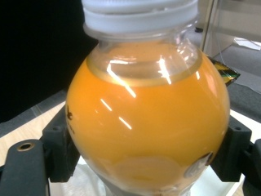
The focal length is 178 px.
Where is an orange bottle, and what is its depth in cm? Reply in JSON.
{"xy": [147, 135], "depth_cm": 5.7}
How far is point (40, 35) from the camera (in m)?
1.00
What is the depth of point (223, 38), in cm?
168.6
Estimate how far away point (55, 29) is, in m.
1.04
